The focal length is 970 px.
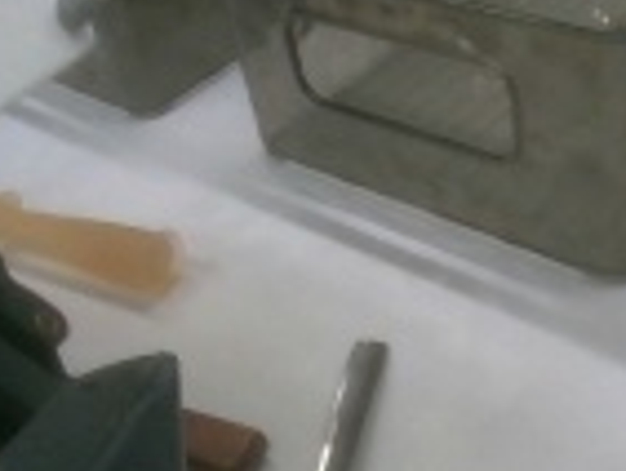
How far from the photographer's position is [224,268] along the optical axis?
309mm

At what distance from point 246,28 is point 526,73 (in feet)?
0.36

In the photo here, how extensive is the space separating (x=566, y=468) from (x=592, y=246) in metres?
0.07

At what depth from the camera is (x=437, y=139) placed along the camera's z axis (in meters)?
0.29

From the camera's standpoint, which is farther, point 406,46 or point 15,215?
point 15,215

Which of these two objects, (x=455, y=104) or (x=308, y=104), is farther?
(x=308, y=104)

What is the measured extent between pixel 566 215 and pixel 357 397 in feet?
0.25

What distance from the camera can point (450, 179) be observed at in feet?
0.95

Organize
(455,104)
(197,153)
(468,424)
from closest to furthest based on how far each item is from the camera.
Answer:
(468,424), (455,104), (197,153)

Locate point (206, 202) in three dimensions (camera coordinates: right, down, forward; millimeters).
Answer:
(-36, -11, 341)

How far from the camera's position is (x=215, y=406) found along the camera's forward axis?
0.26m

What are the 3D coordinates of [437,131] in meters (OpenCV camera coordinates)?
(0.039, -0.031, 0.299)

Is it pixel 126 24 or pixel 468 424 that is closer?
pixel 468 424

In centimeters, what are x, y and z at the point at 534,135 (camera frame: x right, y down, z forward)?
(5.9, -2.6, 25.6)

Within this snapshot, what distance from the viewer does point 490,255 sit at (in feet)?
0.95

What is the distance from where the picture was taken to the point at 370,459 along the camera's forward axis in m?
0.24

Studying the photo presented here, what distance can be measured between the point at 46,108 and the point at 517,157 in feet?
0.73

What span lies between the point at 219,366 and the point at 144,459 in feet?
0.62

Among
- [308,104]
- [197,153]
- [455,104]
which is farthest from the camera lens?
[197,153]

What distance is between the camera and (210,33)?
39.7 cm

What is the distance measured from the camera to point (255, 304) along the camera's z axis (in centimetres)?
29.2

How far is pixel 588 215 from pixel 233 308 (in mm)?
107

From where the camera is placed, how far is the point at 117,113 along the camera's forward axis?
40.1 cm
